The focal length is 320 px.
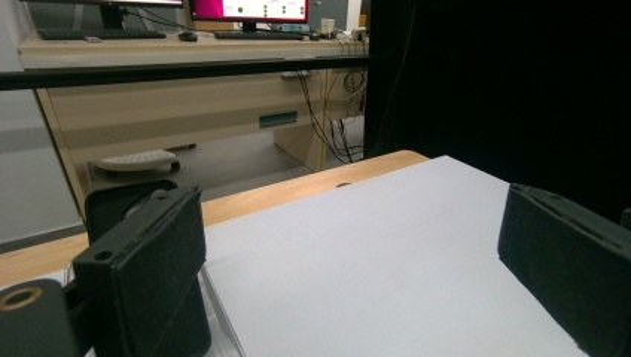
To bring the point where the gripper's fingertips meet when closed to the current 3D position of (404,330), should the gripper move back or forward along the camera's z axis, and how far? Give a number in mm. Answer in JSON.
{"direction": "forward", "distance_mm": 199}

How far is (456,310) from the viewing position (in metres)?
0.336

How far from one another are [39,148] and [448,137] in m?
1.674

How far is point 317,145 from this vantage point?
6.251 feet

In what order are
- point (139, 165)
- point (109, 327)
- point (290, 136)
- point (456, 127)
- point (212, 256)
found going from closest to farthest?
point (109, 327) < point (212, 256) < point (456, 127) < point (139, 165) < point (290, 136)

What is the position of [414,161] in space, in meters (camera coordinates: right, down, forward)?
(0.221, -0.036, 0.717)

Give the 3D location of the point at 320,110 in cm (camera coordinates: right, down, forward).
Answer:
(3.0, -36.8, 177.8)

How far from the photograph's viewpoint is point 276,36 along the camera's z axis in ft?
5.397

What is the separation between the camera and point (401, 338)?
0.304m

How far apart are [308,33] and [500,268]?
1.686 metres

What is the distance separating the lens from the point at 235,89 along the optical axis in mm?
1477

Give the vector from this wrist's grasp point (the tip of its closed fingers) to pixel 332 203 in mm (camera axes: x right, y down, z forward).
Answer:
(17, 34, 396)

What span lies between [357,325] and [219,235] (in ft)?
0.695

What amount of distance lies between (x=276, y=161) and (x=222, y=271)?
5.793 ft

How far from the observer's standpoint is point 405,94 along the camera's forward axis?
154.0 centimetres

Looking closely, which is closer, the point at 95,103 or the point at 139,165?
the point at 95,103

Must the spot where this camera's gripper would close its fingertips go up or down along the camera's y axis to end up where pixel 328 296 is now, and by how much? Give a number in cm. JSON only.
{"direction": "down", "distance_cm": 12.1}

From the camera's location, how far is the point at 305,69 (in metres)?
1.238

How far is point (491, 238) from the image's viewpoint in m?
0.446

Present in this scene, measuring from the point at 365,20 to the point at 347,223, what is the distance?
202.2cm

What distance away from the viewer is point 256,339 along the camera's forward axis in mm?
296

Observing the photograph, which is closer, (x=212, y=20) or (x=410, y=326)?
(x=410, y=326)

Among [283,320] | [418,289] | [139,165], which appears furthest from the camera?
[139,165]

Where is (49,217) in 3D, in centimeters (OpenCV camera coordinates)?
(-104.3, 15.9, 125.3)

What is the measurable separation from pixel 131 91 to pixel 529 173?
1.568 m

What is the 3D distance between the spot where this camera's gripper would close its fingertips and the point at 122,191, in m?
0.268

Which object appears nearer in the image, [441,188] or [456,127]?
[441,188]
